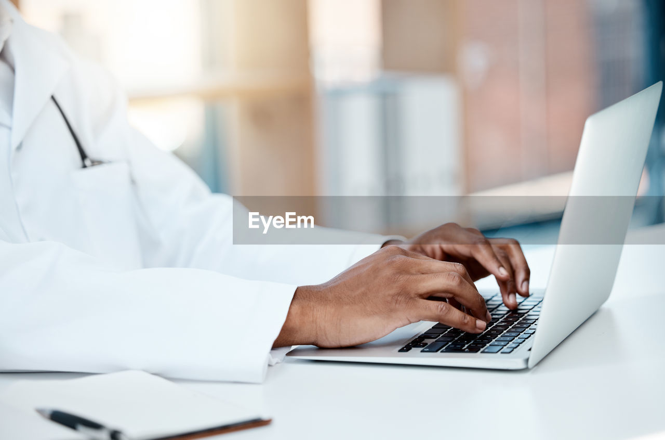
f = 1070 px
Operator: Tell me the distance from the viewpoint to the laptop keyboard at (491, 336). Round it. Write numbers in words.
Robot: Three feet.
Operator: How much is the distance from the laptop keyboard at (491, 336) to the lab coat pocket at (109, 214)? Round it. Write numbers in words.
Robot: Two feet.
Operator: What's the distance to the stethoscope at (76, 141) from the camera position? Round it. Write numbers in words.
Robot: Four feet.
